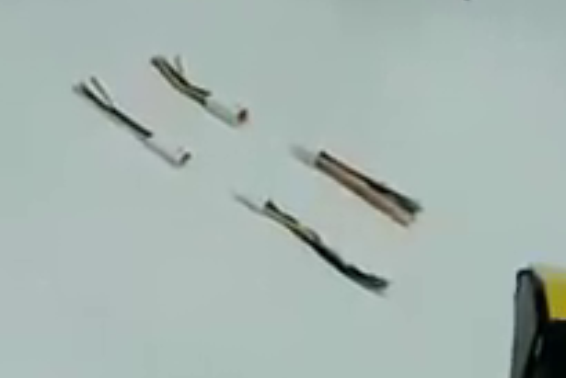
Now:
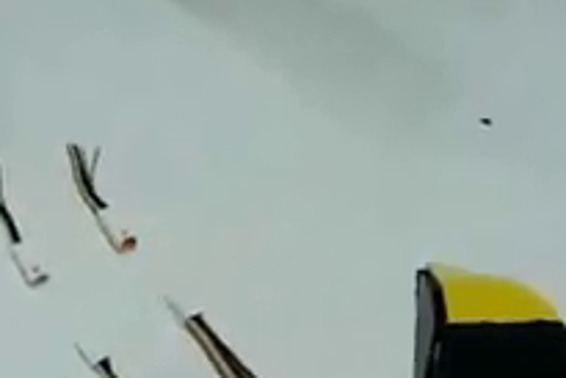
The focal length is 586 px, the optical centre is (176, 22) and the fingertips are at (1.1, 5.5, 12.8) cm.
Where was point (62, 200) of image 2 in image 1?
[168, 98]
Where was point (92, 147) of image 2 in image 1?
[172, 56]
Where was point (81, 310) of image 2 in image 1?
[226, 173]
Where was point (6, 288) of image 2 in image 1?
[153, 172]
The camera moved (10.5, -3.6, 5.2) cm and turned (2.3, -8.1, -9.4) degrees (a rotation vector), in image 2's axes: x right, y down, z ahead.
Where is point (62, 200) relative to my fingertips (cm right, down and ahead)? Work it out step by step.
In image 1: (168, 98)
Lens distortion: small
Corrected for the turn = (168, 98) rotated by (-2.3, 8.1, 9.4) degrees = (237, 127)
Shift in x = 237 - 62 = 175 px
Pixels from centre = 237 - 176 = 61 px
Depth = (focal length * move right - pixels from centre * move ahead) / shift = (586 * 10.5 - 61 * 5.2) / 175 = (6153 - 317.2) / 175 = 5835.8 / 175 = 33.3 cm
Right of the camera ≈ -6.8 cm
Down from the camera ≈ 10.6 cm
From the fingertips = (right, down, depth) - fingertips = (-6.8, 10.6, 33.3) - (1.1, 5.5, 12.8) = (-7.9, 5.1, 20.5) cm
Would the fingertips close on that exact spot? no
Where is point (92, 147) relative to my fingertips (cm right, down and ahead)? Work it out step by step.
In image 1: (172, 56)
Lens distortion: small
Corrected for the turn = (172, 56) rotated by (-2.3, 8.1, 9.4) degrees = (248, 86)
Shift in x = 248 - 92 = 156 px
Pixels from centre = 248 - 176 = 72 px
Depth = (focal length * move right - pixels from centre * move ahead) / shift = (586 * 10.5 - 72 * 5.2) / 156 = (6153 - 374.4) / 156 = 5778.6 / 156 = 37.0 cm
Right of the camera ≈ -5.5 cm
Down from the camera ≈ 8.2 cm
From the fingertips = (right, down, depth) - fingertips = (-5.5, 8.2, 37.0) - (1.1, 5.5, 12.8) = (-6.6, 2.7, 24.2) cm
Would the fingertips close on that exact spot? no
